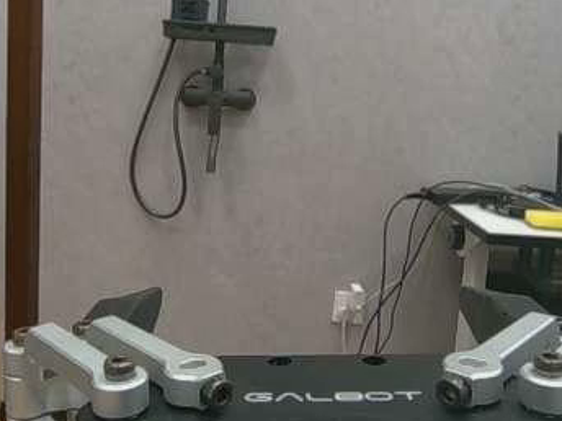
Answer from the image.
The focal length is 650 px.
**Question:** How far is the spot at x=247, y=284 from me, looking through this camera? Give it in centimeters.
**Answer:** 178.6 centimeters from the camera.

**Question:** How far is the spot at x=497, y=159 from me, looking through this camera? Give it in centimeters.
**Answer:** 174.3 centimeters from the camera.

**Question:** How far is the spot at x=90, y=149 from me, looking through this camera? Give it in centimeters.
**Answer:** 169.3 centimeters from the camera.

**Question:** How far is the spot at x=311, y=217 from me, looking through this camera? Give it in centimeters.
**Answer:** 175.5 centimeters from the camera.

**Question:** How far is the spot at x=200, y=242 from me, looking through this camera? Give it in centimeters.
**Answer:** 175.7 centimeters from the camera.

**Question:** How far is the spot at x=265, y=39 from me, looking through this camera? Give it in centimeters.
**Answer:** 156.3 centimeters from the camera.

